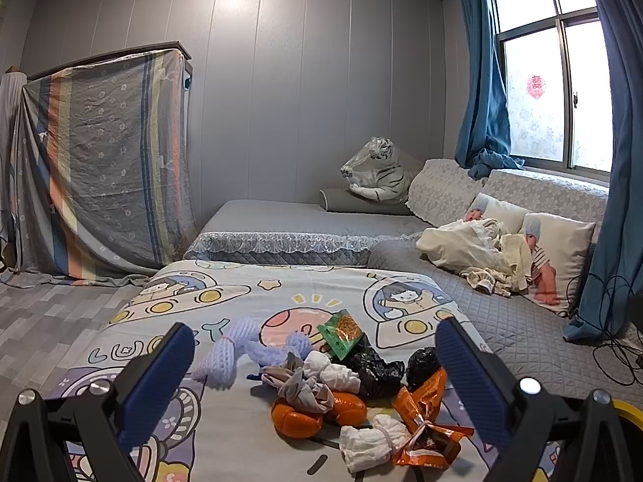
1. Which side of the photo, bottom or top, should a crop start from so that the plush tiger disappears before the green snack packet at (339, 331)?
top
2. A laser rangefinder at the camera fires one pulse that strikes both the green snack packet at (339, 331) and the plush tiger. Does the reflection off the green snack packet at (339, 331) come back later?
no
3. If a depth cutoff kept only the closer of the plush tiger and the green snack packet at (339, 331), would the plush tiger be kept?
no
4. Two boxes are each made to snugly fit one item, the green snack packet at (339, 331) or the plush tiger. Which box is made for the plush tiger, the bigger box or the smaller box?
the bigger box
